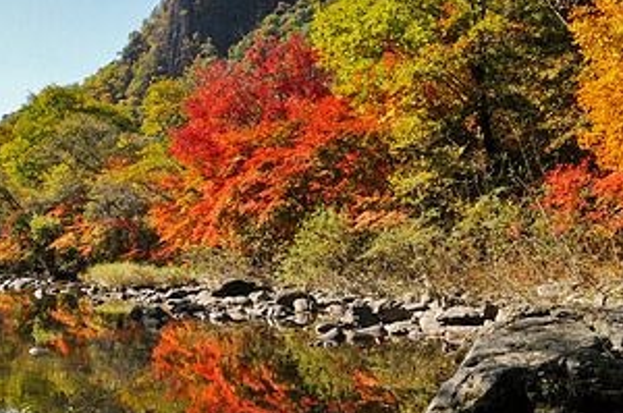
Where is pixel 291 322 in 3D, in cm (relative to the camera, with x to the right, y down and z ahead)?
(-34, 227, 1429)

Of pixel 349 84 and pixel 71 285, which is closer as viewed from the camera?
pixel 349 84

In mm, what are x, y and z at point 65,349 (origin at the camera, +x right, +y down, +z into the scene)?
(-3989, 2359, 12406)

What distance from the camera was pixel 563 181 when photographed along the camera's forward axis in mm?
12179

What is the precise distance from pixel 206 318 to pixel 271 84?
7790 millimetres

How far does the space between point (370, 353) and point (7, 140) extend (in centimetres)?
4812

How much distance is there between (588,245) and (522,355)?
6548mm

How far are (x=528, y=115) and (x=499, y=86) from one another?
88cm

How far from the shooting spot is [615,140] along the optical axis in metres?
10.6

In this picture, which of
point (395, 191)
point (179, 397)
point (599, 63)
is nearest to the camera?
point (179, 397)

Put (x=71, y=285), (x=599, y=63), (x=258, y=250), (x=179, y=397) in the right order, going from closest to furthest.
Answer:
(x=179, y=397) → (x=599, y=63) → (x=258, y=250) → (x=71, y=285)

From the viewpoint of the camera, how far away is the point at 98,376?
9.98 meters

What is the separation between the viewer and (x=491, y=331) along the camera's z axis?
700cm

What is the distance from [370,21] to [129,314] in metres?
8.73

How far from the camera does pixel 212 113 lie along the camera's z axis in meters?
20.7

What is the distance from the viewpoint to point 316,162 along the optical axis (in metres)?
17.2

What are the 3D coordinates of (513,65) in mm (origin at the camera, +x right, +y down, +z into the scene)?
(4295, -2972, 15036)

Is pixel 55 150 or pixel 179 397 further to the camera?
pixel 55 150

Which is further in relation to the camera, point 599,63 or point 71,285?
point 71,285

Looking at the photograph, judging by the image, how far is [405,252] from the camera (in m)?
14.6

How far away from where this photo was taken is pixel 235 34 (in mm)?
80553

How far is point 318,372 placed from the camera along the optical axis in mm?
9476

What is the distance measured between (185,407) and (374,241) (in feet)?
26.2
